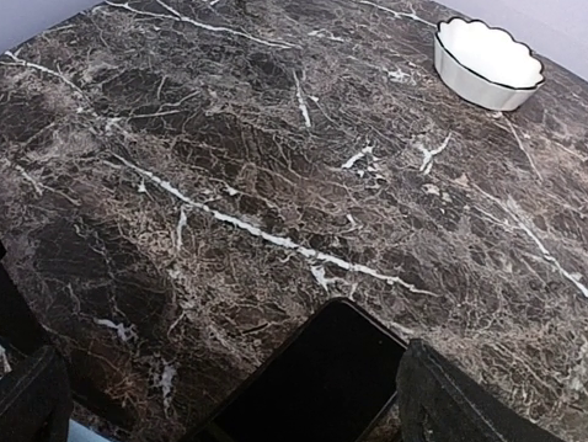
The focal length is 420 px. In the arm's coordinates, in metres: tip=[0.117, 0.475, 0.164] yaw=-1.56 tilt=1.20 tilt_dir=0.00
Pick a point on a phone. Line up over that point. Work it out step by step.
Phone: at (322, 390)
Going straight down, the gripper lands at: (229, 434)
Offset right in the image ≈ 0.054 m
Offset up in the image ≈ 0.024 m
Image right, in the arm's axes = (cos(yaw), sin(yaw)) = (cos(-1.56), sin(-1.56)) = (0.011, -1.000)
Image up, in the arm's axes = (-sin(yaw), cos(yaw)) = (1.000, 0.011)
Move = offset right × image right + offset up × image up = 0.054 × (0.011, -1.000) + 0.024 × (1.000, 0.011) = (0.025, -0.054) m
Goal = tip + move = (0.117, 0.475) + (0.025, -0.054) = (0.142, 0.421) m
Length of the move = √(0.025² + (-0.054)²) = 0.060 m
Lined up to begin with (within 0.02 m)? 0.060 ≥ 0.02, so no
